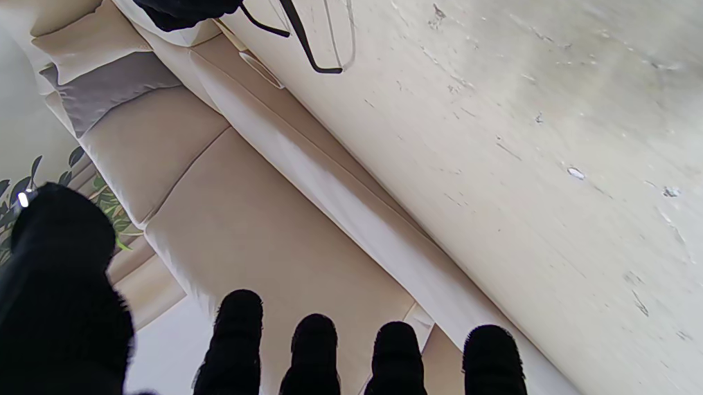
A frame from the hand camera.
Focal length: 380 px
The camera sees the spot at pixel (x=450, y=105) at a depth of 279 millimeters.
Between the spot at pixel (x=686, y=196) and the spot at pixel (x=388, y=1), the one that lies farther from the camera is the spot at pixel (x=388, y=1).
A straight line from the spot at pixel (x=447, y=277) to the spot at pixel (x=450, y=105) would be 259 millimeters long.
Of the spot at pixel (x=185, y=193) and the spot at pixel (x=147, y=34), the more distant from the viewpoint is the spot at pixel (x=147, y=34).
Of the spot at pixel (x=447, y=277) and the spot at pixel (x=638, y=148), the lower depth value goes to the spot at pixel (x=638, y=148).
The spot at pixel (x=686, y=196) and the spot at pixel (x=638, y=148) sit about 27 millimeters from each other.
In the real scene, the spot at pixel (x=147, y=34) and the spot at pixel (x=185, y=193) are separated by 412 millimeters, point to point.
